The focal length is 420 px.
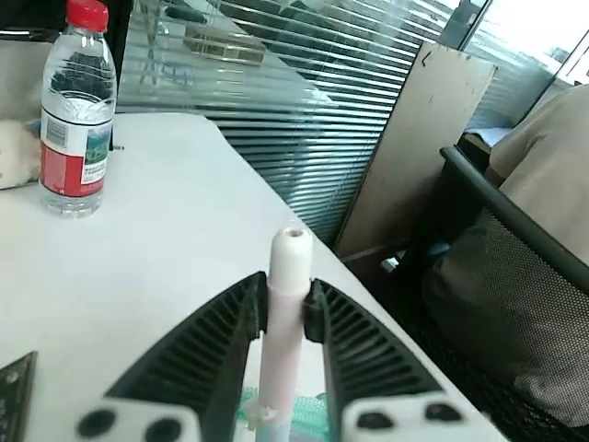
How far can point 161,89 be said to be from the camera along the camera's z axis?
664 millimetres

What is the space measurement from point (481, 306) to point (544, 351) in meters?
0.105

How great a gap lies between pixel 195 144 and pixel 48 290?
13.25 inches

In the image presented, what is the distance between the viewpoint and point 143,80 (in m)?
0.635

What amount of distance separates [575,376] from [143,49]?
0.784m

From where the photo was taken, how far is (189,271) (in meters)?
0.454

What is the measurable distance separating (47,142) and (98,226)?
0.429 ft

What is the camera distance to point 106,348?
0.355 m

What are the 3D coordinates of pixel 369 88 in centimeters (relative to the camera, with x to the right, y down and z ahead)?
(19.2, -30.1, 100.2)

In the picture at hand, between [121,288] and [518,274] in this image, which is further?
[518,274]

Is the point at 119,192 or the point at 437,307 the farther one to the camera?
the point at 437,307

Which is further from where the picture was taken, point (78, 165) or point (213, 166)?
point (213, 166)

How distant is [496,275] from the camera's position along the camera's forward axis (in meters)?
0.667

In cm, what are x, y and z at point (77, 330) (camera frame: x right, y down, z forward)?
(-18.1, 9.9, 35.9)

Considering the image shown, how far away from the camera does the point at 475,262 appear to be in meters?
0.704

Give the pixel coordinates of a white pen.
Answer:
(287, 277)

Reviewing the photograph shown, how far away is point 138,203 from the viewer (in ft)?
1.659

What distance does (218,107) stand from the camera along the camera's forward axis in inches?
29.86
